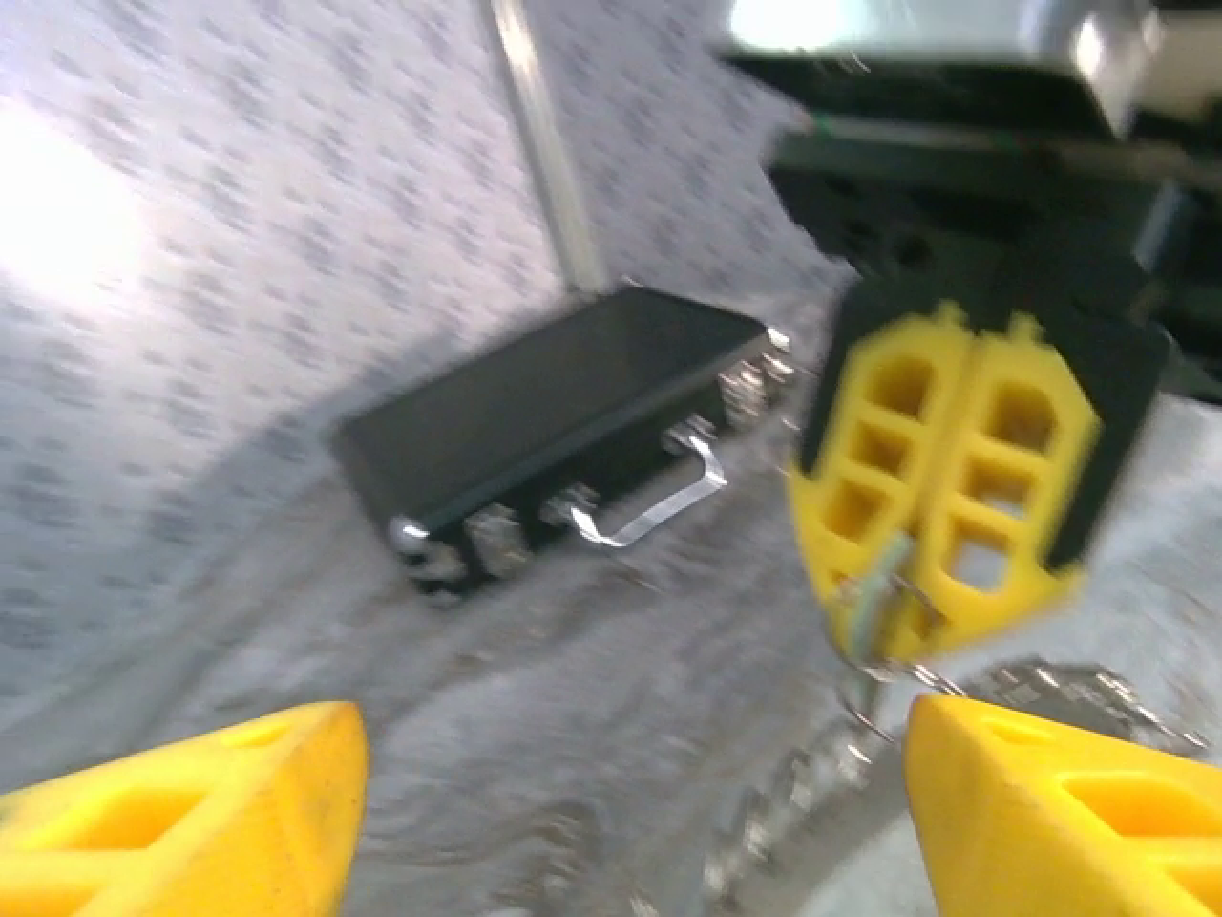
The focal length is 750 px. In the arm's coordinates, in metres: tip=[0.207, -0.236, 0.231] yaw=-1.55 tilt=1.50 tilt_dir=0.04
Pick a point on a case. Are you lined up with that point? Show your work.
Case: pixel (493, 459)
Where the gripper would land if lowered vertically: below the image
Offset right in the image ≈ -0.120 m
Offset up in the image ≈ 0.341 m
Image right, in the arm's axes = (cos(yaw), sin(yaw)) = (cos(-1.55), sin(-1.55)) = (0.021, -1.000)
Image up, in the arm's axes = (-sin(yaw), cos(yaw)) = (1.000, 0.021)
Move = offset right × image right + offset up × image up = -0.120 × (0.021, -1.000) + 0.341 × (1.000, 0.021) = (0.338, 0.127) m
Target = tip + move = (0.207, -0.236) + (0.338, 0.127) = (0.545, -0.109) m
Length of the move = √(0.338² + 0.127²) = 0.361 m
Lined up (within 0.02 m)? 0.361 ≥ 0.02, so no
